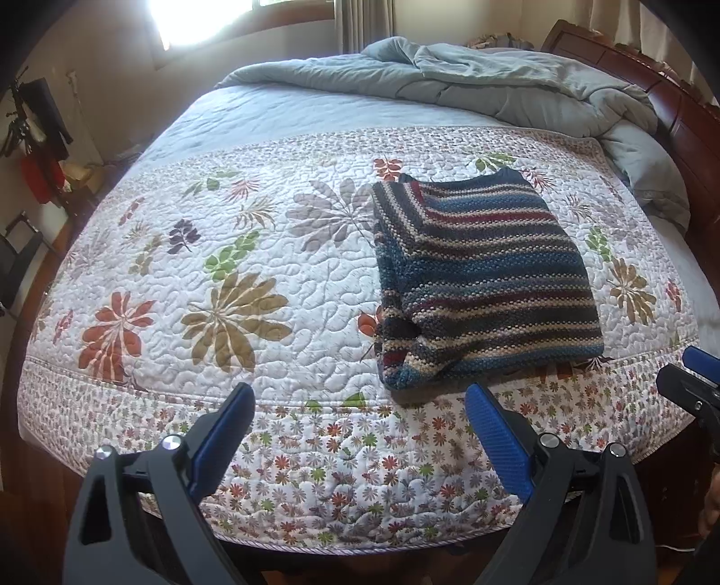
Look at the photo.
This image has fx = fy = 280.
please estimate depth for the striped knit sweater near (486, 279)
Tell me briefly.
Close to 9.6 in.
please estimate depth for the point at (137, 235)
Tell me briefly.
Close to 16.1 in.
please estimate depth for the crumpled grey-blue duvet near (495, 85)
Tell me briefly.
Close to 21.5 in.
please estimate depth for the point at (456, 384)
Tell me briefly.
Close to 10.3 in.
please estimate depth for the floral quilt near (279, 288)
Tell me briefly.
Close to 12.9 in.
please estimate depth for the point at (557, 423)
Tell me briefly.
Close to 8.6 in.
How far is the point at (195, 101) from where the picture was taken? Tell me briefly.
It's about 38.6 in away.
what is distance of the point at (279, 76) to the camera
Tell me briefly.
About 35.0 in from the camera.
